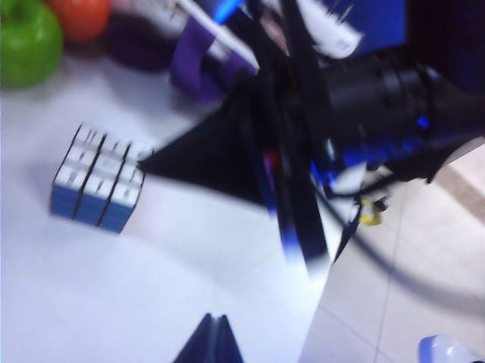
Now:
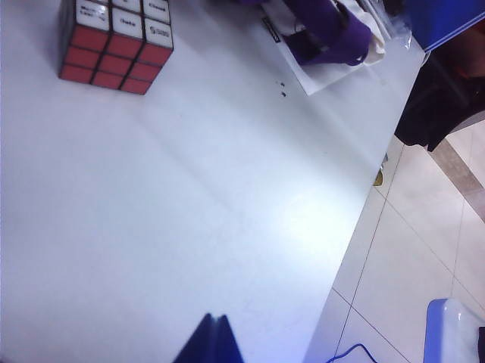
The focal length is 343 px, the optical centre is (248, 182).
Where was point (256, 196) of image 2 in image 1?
[230, 259]
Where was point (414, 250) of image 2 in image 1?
[437, 284]
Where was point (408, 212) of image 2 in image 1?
[424, 244]
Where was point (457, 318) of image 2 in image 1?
[447, 353]
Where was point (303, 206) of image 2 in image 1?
[276, 263]
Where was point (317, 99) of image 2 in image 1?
hidden
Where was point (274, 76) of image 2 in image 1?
hidden
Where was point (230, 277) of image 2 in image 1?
hidden
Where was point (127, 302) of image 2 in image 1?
out of view
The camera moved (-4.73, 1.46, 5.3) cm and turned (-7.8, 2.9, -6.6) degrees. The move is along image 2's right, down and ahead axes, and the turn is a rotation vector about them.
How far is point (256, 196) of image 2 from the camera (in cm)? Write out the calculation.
In image 1: (230, 259)
Lens distortion: small
With the camera's turn undone = (230, 259) rotated by (7.8, -2.9, 6.6) degrees = (207, 208)
Parallax in x = 207 - 256 = -49 px
Pixels from centre = 207 - 248 = -41 px
Depth = (focal length * move right - pixels from centre * move ahead) / parallax = (343 * (-4.73) - (-41) * 5.3) / (-49) = (-1622.39 - (-217.3)) / (-49) = -1405.09 / (-49) = 28.7 cm
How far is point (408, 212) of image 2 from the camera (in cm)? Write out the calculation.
In image 1: (424, 244)
Lens distortion: small
With the camera's turn undone = (424, 244) rotated by (7.8, -2.9, 6.6) degrees = (394, 214)
Parallax in x = 394 - 408 = -14 px
Pixels from centre = 394 - 248 = 146 px
Depth = (focal length * move right - pixels from centre * move ahead) / parallax = (343 * (-4.73) - 146 * 5.3) / (-14) = (-1622.39 - 773.8) / (-14) = -2396.19 / (-14) = 171.2 cm
